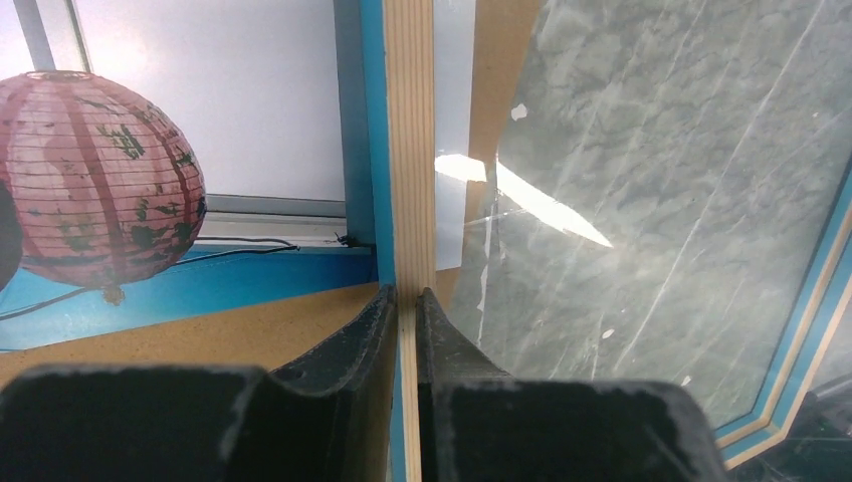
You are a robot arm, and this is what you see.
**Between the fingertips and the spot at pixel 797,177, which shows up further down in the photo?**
the fingertips

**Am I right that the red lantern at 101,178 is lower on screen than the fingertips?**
no

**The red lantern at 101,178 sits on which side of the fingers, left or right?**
left

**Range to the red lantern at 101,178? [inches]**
around 4.6 inches

